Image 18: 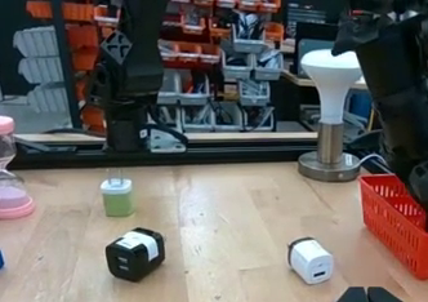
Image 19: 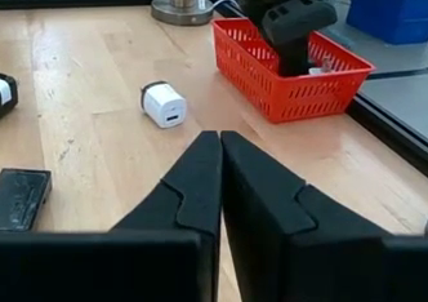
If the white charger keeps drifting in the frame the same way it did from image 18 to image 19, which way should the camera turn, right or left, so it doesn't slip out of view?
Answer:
Left
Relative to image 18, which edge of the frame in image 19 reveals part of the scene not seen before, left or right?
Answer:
Right
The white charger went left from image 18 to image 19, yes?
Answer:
Yes
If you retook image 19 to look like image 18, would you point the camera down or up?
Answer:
Up
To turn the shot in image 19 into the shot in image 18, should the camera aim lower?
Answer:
No
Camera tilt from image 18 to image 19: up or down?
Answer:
Down
